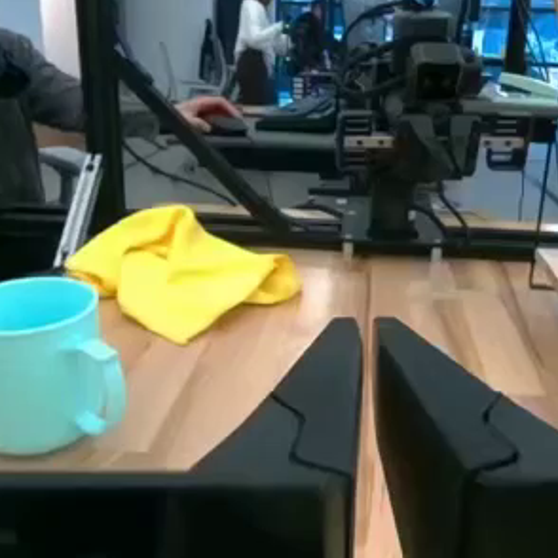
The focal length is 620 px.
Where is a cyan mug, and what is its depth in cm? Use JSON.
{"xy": [38, 365], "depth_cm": 35.1}
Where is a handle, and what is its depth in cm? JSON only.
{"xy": [93, 422], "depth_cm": 36.7}
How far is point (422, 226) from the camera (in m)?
0.78
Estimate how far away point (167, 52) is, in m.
5.08
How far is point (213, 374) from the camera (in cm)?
47.8
